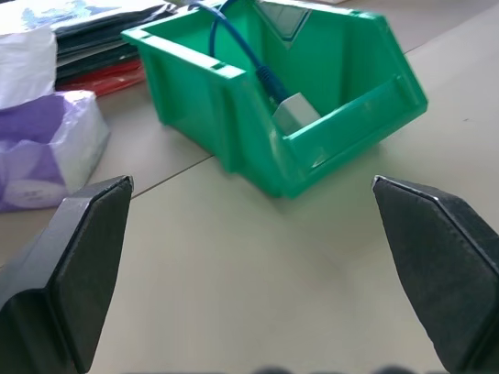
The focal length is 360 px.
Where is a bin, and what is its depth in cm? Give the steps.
Pixel: (338, 56)
Opposite edges: (177, 128), (391, 34)
Size in pixels = sqrt((391 - 177)^2 + (128 - 34)^2) = 234 px
Actual size ≈ 16.0 cm
Distance = focal length * actual size / size in pixels = 360 * 16.0 / 234 = 24.6 cm
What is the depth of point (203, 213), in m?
0.204
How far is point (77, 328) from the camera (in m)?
0.065
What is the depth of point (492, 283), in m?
0.061
